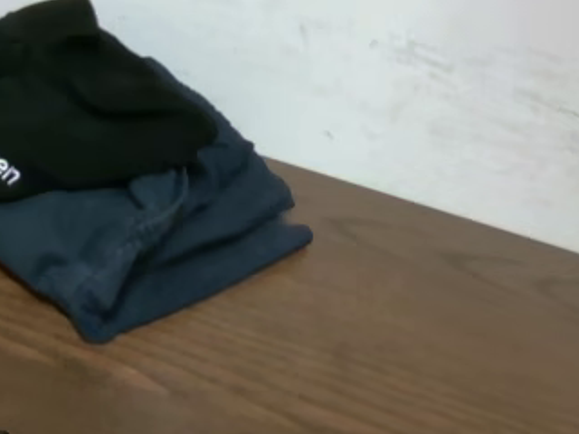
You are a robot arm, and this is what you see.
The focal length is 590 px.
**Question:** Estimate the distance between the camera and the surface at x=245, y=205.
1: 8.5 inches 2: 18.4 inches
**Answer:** 2

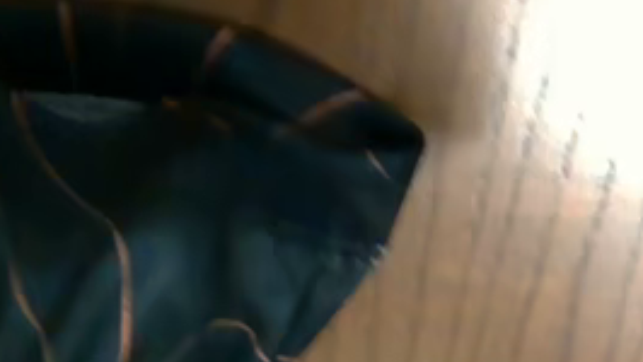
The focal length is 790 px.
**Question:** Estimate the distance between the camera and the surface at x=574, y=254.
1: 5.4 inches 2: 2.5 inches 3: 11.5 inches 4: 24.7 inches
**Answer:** 1

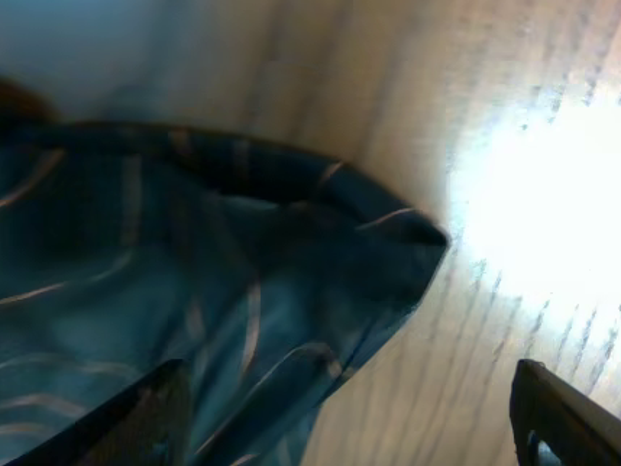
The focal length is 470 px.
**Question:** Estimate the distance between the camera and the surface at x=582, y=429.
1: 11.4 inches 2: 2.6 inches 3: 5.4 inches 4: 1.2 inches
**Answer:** 2

